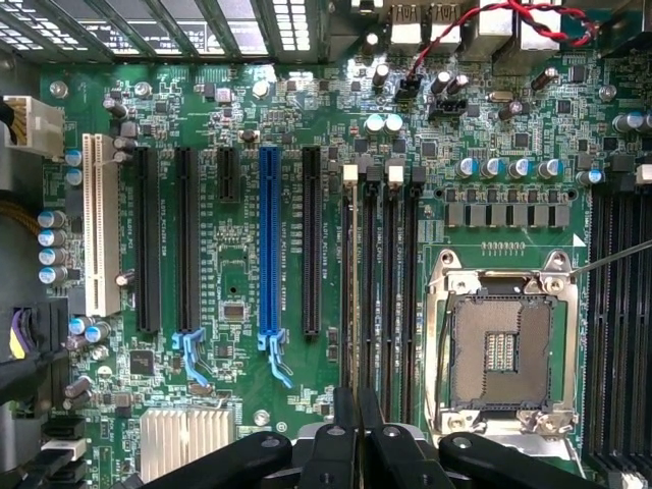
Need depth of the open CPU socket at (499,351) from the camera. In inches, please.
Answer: The open CPU socket at (499,351) sits about 8 in away.
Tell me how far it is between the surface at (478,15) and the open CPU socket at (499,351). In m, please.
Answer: About 0.16 m apart.
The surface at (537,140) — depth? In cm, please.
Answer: Depth: 20 cm.
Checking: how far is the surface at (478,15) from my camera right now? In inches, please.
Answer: I'd estimate 7 in.
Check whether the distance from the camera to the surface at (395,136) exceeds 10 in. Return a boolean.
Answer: false
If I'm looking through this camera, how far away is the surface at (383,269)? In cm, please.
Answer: It's 20 cm away.
